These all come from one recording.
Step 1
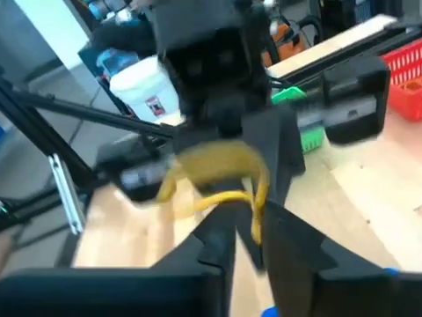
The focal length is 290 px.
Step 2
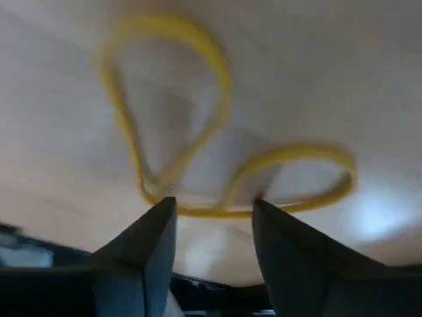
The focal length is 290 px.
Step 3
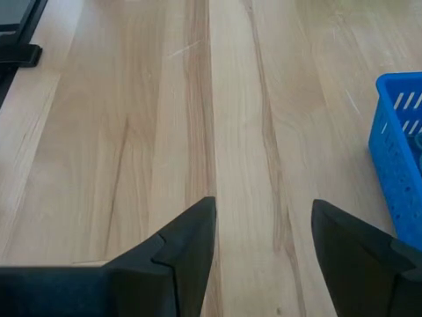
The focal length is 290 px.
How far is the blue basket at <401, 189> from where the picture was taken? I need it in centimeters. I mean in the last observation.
14.9 cm
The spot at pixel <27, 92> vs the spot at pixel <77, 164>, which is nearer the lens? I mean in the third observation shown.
the spot at pixel <77, 164>
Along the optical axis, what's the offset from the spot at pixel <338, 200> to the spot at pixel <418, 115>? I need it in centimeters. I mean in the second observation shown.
-3.0 cm
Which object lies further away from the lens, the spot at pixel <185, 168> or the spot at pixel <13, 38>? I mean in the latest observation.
the spot at pixel <13, 38>
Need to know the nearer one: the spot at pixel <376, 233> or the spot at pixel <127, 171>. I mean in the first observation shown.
the spot at pixel <127, 171>
